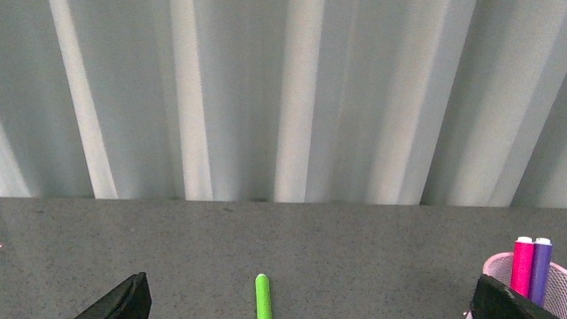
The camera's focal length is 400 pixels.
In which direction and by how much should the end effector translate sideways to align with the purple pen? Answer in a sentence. The side-to-side move that centers the gripper on the purple pen is 237 mm right.
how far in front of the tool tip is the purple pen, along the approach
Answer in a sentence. Along the gripper's pointing direction, the purple pen lies ahead of the fingertips by 215 mm.
